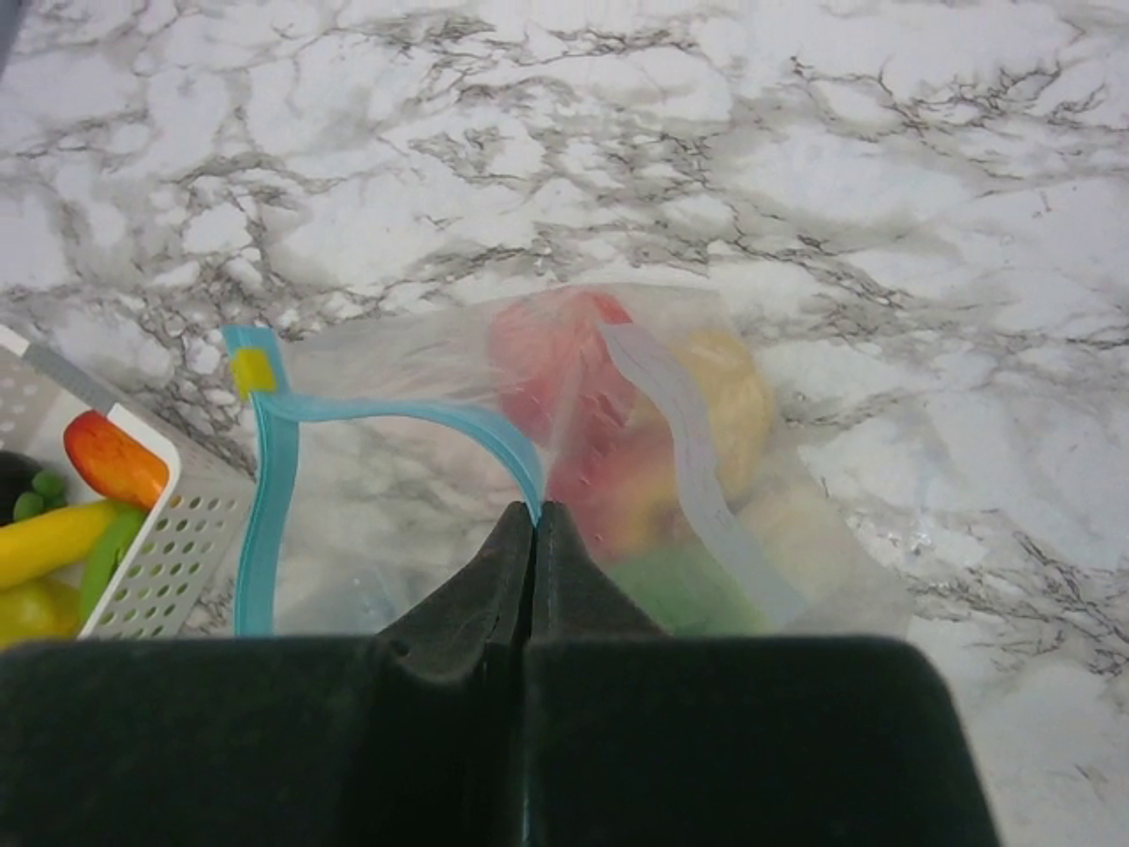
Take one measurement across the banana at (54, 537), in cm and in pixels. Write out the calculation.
True size: about 3.4 cm
Edges: (45, 514), (65, 565)
Apparent size = sqrt((65 - 45)^2 + (565 - 514)^2) = 55 px
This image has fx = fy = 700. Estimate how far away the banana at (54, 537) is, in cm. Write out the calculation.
Distance from the camera = focal length * true size / apparent size = 700 * 3.4 / 55 = 43.3 cm
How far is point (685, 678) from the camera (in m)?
0.033
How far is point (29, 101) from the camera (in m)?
0.570
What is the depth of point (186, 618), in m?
0.444
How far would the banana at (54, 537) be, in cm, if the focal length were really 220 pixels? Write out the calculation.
Distance from the camera = focal length * true size / apparent size = 220 * 3.4 / 55 = 13.6 cm
